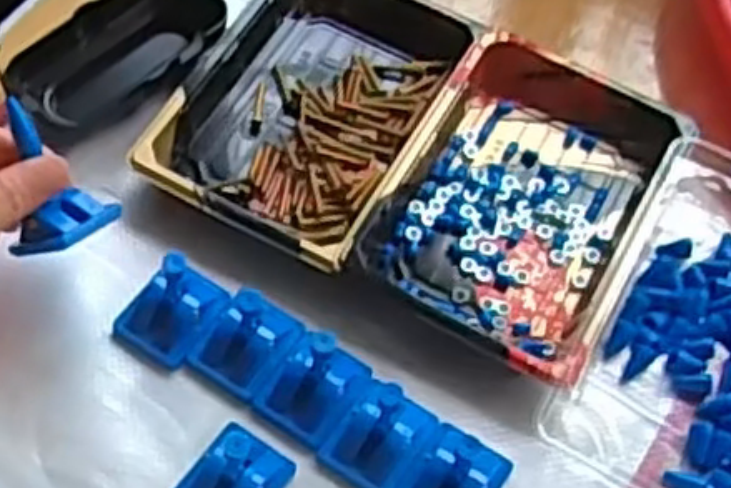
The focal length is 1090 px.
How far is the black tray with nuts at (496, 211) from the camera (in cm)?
49.2
